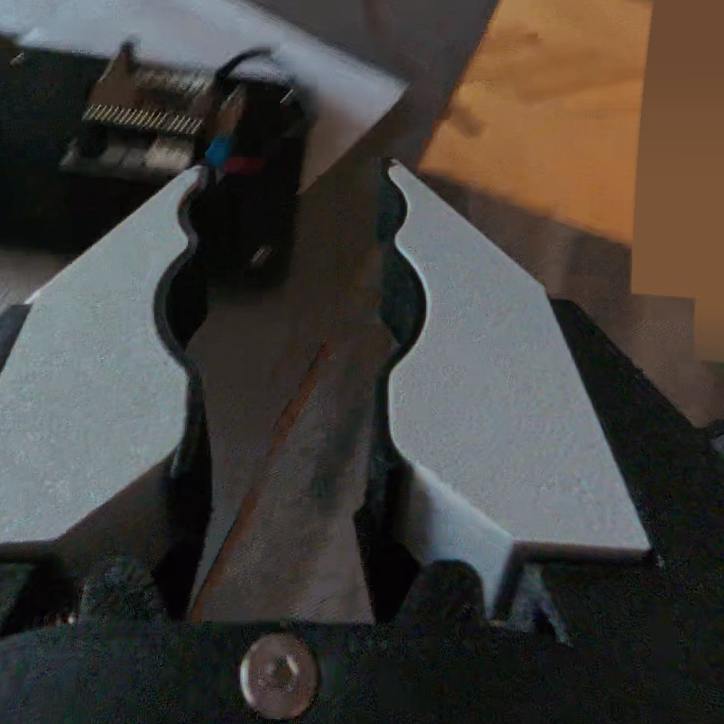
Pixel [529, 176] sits 1.804 m from the camera.
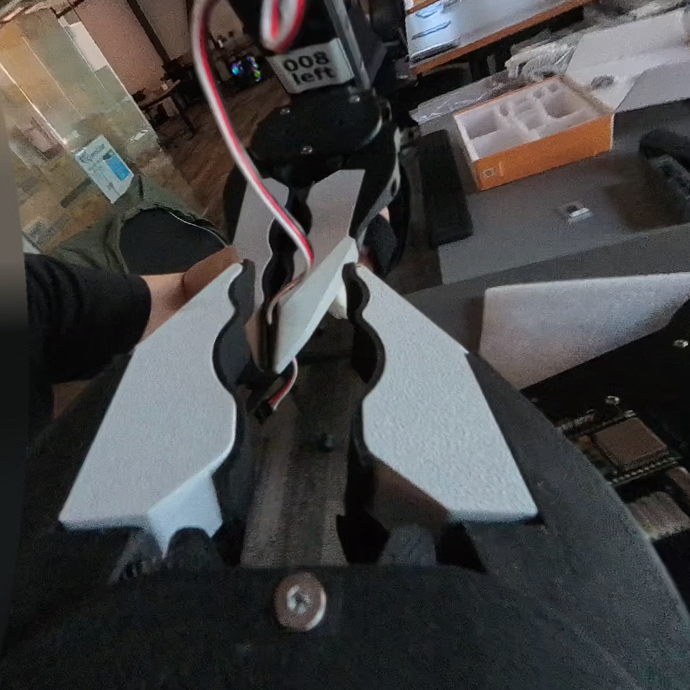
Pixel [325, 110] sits 0.214 m from the camera.
